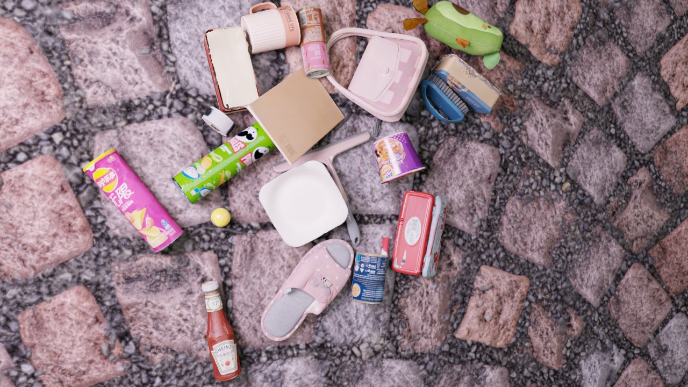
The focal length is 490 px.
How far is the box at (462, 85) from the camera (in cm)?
121.3
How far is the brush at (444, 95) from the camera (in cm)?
121.0
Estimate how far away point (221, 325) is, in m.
1.003
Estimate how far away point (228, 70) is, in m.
0.991
